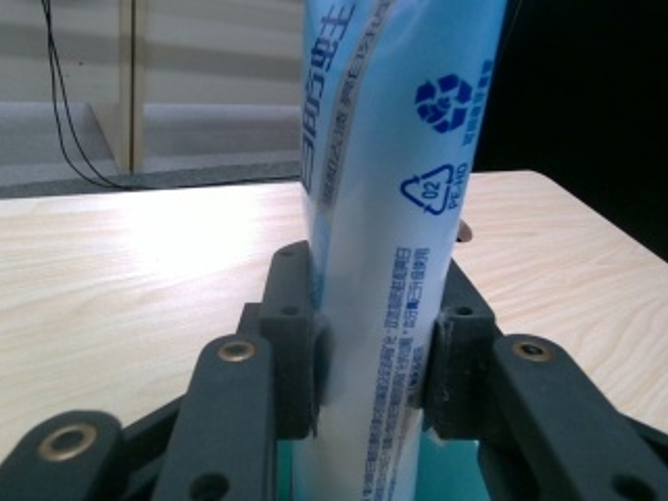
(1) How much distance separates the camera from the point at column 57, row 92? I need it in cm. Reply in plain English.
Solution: The camera sees the point at column 57, row 92 at a depth of 116.3 cm.
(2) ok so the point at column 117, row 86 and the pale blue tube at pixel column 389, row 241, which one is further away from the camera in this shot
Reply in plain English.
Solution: Measured from the camera, the farther of the point at column 117, row 86 and the pale blue tube at pixel column 389, row 241 is the point at column 117, row 86.
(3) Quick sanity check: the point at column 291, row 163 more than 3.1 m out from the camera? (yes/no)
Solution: No.
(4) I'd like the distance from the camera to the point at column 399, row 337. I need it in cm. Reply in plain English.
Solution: The point at column 399, row 337 sits 7.8 cm from the camera.
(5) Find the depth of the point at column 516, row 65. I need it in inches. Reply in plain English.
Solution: The estimated depth of the point at column 516, row 65 from the camera is 51.7 in.
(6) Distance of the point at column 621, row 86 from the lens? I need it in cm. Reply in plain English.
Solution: The range from the camera to the point at column 621, row 86 is 109.4 cm.
